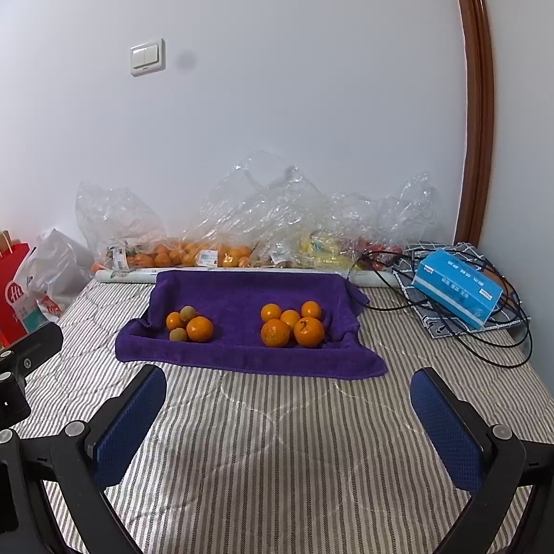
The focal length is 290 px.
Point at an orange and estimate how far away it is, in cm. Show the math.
Position in the image: (276, 333)
Edge pixels: (260, 332), (290, 332)
Span in pixels = 290 - 260 = 30 px
Real span ~ 4.2 cm
Distance from the camera = focal length * real span / span in pixels = 290 * 4.2 / 30 = 40.6 cm
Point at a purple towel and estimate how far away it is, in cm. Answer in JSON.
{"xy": [231, 298], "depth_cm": 53.0}
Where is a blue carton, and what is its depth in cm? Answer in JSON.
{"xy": [444, 277], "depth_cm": 44.4}
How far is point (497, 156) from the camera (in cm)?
51.6
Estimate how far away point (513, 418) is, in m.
0.276
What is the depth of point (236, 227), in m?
0.631
